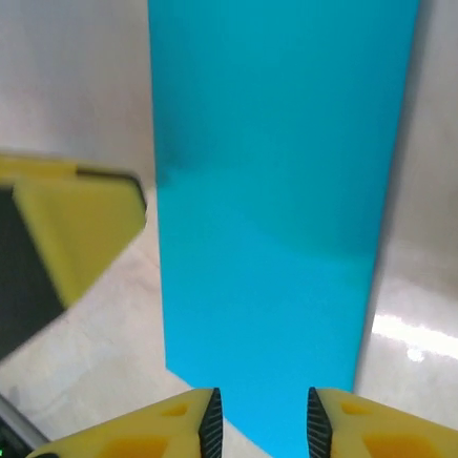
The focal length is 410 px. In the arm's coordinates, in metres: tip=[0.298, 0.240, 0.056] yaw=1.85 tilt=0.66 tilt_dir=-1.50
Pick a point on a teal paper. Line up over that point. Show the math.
Teal paper: at (277, 95)
Spot straight below the gripper: (356, 324)
Error right in the image ~ -0.029 m
Error up in the image ~ 0.068 m
Image right, in the arm's axes = (cos(yaw), sin(yaw)) = (cos(1.85), sin(1.85)) = (-0.276, 0.961)
Image up, in the arm's axes = (-sin(yaw), cos(yaw)) = (-0.961, -0.276)
Move = error right * image right + error up * image up = -0.029 * (-0.276, 0.961) + 0.068 * (-0.961, -0.276) = (-0.057, -0.047) m
Goal = tip + move = (0.298, 0.240) + (-0.057, -0.047) = (0.241, 0.193) m
Length of the move = sqrt((-0.057)**2 + (-0.047)**2) = 0.074 m
Lined up before the move (within 0.02 m)? 0.074 >= 0.02, so no
